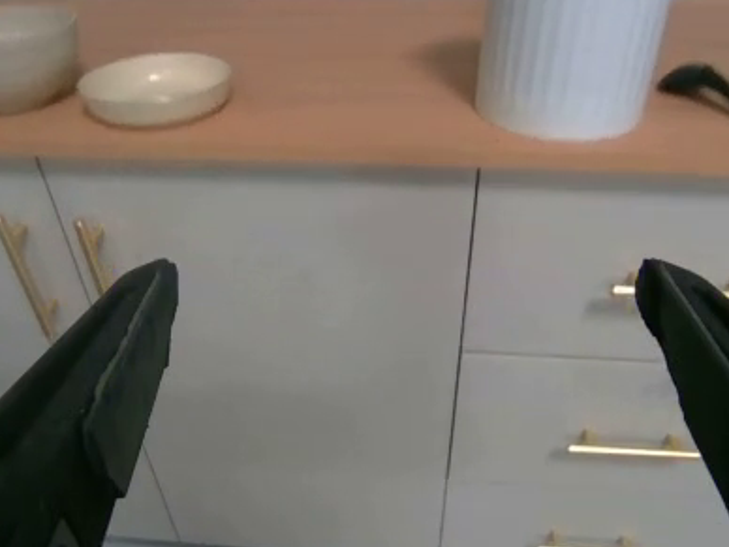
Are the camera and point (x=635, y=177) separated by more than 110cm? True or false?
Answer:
false
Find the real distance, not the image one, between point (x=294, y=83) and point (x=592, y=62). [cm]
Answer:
25.9cm
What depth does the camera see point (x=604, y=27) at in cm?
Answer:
39.5cm
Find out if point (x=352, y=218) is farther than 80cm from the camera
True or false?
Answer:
false
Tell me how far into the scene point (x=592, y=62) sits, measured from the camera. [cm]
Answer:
40.6cm
